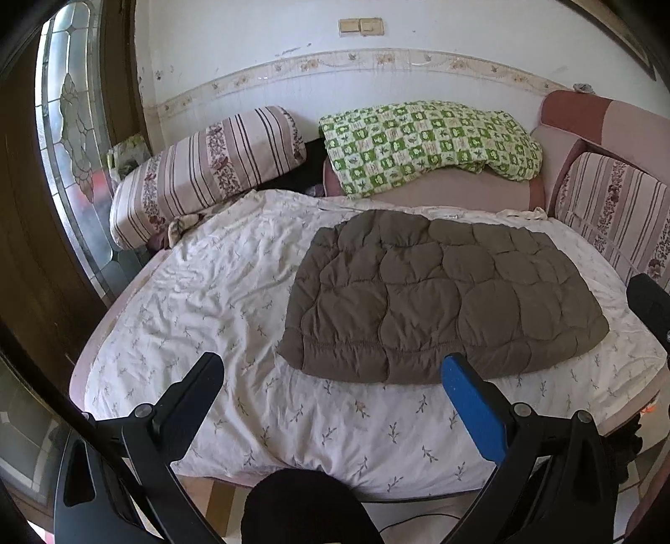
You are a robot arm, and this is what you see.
How much distance lies between the bed at pixel (210, 301) and point (220, 271), point to point? Tell me briefly.
It comes to 11 centimetres.
From where this photo was taken, how far away is point (183, 207)? Tell me briefly.
I'd say 72 centimetres.
From the camera, how far is the bed at pixel (210, 301)? Tell me briefly.
Somewhere near 48 centimetres.
Identify whichever of point (462, 339) and point (293, 63) lies farther from the camera. Tell me briefly.
It would be point (293, 63).
I'm checking: point (184, 464) further than 10 centimetres from the camera?
Yep
